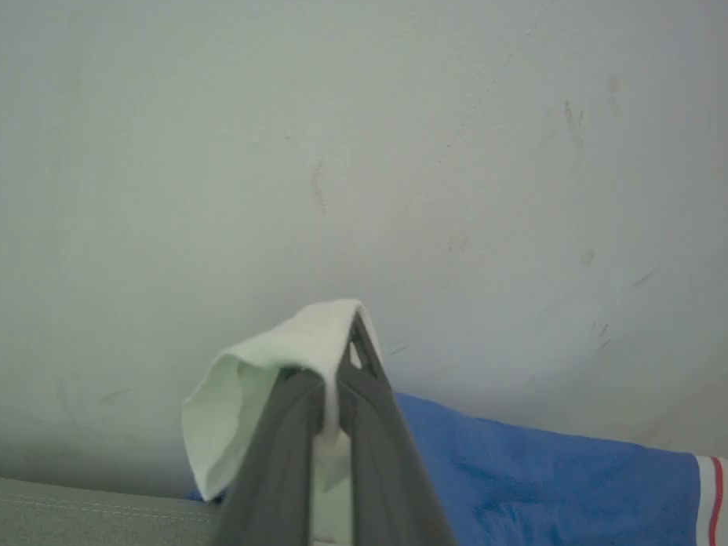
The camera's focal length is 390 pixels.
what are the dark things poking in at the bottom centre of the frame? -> the gripper's fingers
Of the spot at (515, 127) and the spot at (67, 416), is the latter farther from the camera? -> Yes
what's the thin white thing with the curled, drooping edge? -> a piece of tissue or thin cloth
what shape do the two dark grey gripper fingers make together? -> an upside-down V
